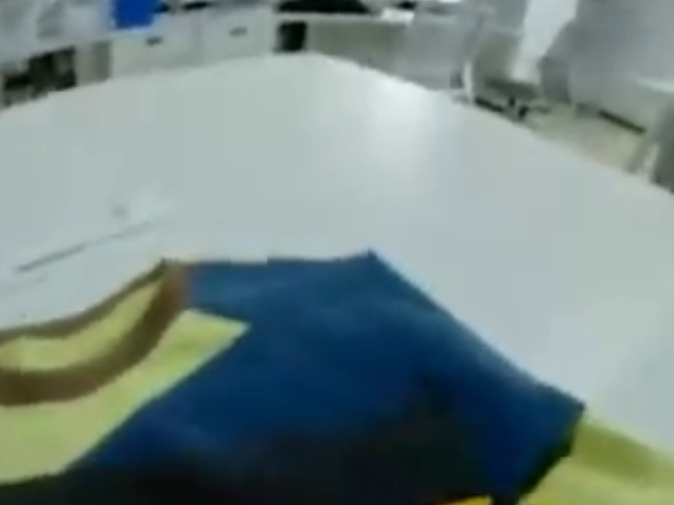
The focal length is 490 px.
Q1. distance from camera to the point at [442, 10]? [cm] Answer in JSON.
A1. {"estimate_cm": 217.0}

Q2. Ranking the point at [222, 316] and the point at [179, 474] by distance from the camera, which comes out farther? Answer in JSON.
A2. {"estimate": "point at [222, 316]"}

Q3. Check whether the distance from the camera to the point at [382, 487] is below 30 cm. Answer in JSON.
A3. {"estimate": true}

